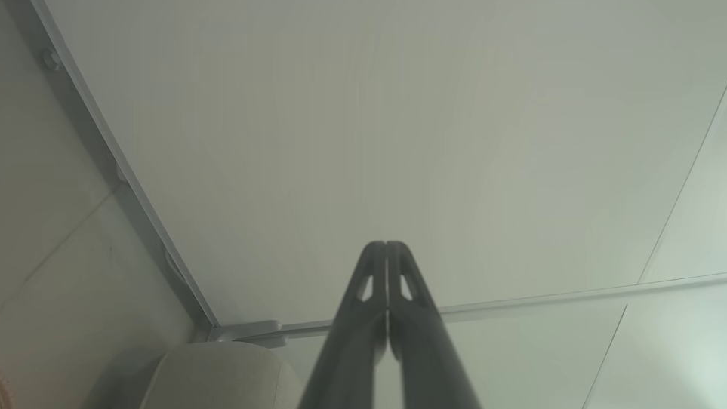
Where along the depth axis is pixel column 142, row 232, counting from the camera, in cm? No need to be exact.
84 cm

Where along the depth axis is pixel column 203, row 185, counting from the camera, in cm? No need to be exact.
74 cm

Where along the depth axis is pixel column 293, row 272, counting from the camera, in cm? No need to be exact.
88 cm

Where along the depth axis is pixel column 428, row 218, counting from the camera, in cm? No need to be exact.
77 cm

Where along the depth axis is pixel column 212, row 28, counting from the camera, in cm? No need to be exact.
56 cm

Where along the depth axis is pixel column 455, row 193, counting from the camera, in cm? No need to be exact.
73 cm

